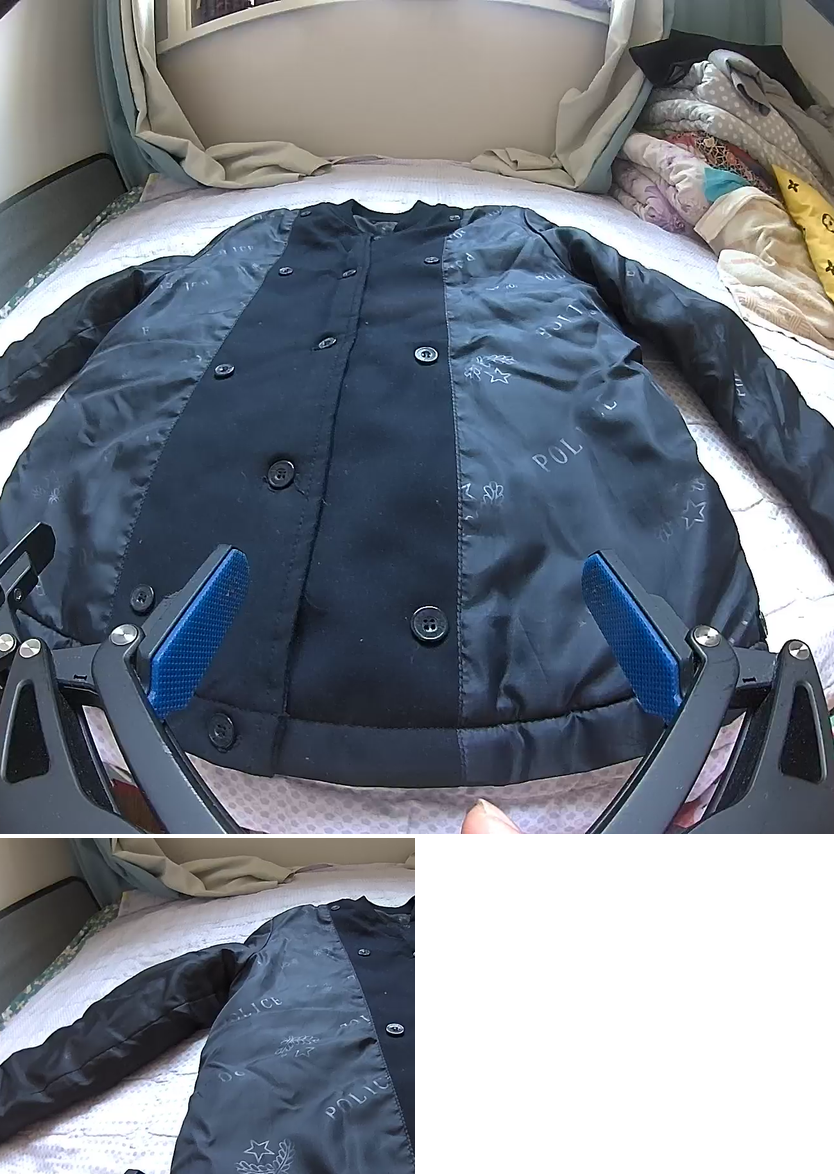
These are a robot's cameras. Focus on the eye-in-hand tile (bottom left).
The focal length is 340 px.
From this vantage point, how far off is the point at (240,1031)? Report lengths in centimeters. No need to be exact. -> 27 cm
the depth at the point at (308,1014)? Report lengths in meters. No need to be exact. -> 0.27 m
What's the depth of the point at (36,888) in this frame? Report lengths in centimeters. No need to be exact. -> 96 cm
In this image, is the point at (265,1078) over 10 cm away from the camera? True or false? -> true
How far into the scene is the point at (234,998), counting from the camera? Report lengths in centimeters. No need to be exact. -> 31 cm
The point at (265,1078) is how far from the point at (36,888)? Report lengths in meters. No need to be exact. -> 1.06 m
